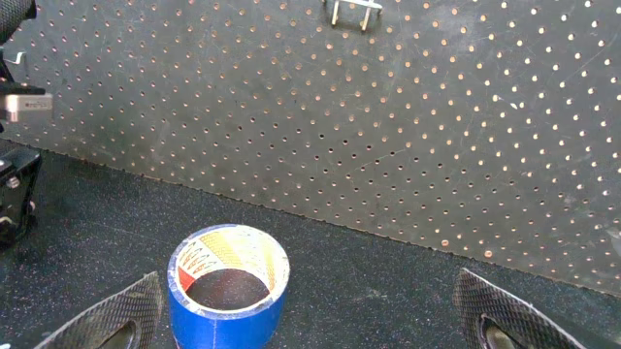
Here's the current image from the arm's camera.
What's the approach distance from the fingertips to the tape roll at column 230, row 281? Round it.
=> Close to 0.13 meters.
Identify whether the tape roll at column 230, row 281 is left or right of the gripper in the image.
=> Pretty sure it's left.
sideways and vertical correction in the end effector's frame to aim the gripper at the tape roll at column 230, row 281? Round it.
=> It's 0.07 meters to the left and 0.14 meters down.
